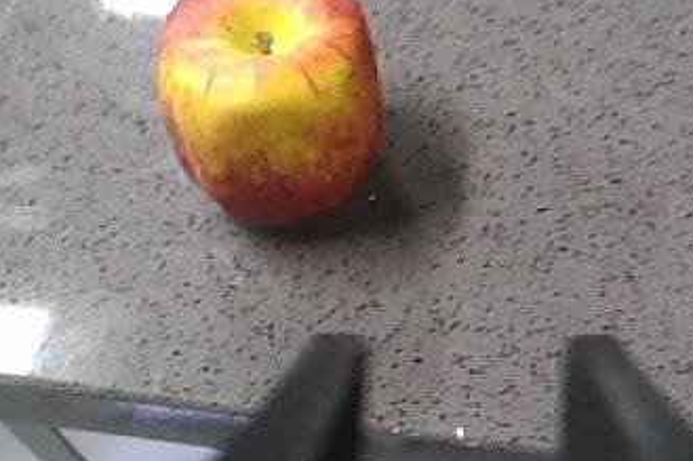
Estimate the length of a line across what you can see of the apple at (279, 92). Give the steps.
Actual span ≈ 6.3 cm
Opposite edges: (163, 111), (377, 77)
Span in pixels = sqrt((377 - 163)^2 + (111 - 77)^2) = 217 px
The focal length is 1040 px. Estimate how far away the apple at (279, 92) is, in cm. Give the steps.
Depth = focal length * actual span / span in pixels = 1040 * 6.3 / 217 = 30.2 cm
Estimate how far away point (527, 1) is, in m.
0.41
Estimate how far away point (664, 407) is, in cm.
9.9
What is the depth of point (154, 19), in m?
0.39
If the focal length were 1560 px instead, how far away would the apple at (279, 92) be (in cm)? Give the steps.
Depth = focal length * actual span / span in pixels = 1560 * 6.3 / 217 = 45.3 cm
